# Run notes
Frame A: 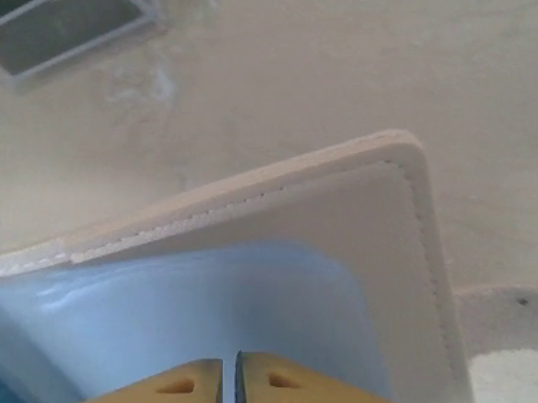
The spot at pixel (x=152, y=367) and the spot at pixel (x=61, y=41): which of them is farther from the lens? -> spot at pixel (x=61, y=41)
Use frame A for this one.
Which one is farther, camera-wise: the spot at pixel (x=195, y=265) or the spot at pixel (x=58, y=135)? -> spot at pixel (x=58, y=135)
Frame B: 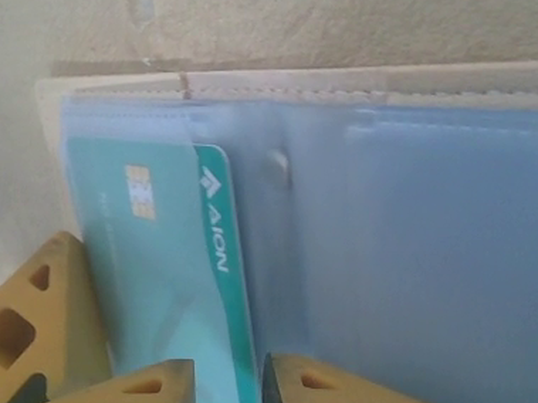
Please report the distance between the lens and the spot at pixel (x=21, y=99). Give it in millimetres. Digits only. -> 161
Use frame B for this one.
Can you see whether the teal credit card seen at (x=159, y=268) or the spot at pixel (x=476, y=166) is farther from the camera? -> teal credit card seen at (x=159, y=268)
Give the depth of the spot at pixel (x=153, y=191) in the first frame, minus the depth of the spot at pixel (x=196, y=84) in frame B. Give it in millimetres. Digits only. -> 149
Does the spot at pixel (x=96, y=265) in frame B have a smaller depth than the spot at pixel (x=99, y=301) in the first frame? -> Nope.
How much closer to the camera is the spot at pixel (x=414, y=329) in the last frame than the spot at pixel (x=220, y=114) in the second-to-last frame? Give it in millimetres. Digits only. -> 153
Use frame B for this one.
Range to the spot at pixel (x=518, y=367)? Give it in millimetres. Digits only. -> 74
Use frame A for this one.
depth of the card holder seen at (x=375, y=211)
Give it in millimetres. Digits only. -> 93
